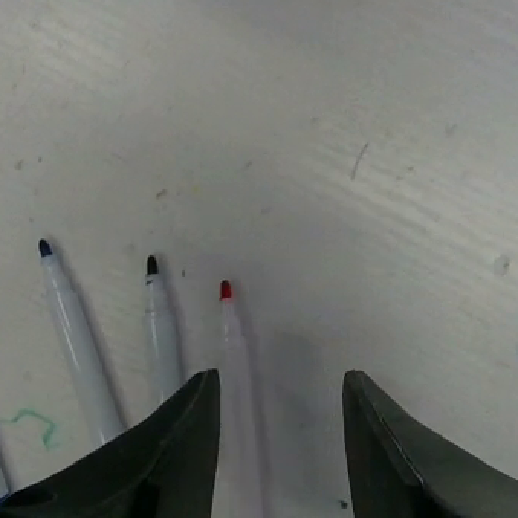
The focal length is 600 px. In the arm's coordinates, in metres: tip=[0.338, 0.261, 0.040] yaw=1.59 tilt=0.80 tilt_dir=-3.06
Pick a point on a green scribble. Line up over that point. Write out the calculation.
Green scribble: pixel (23, 413)
Spot straight below the gripper: (288, 338)
Offset right in the image ≈ -0.082 m
Offset up in the image ≈ -0.024 m
Image right, in the arm's axes = (cos(yaw), sin(yaw)) = (cos(1.59), sin(1.59)) = (-0.019, 1.000)
Image up, in the arm's axes = (-sin(yaw), cos(yaw)) = (-1.000, -0.019)
Move = offset right * image right + offset up * image up = -0.082 * (-0.019, 1.000) + (-0.024) * (-1.000, -0.019) = (0.026, -0.082) m
New position = tip + move = (0.338, 0.261) + (0.026, -0.082) = (0.364, 0.179) m
Length of the move = sqrt(0.026^2 + (-0.082)^2) = 0.086 m
Lined up before moving (within 0.02 m)? 0.086 >= 0.02, so no
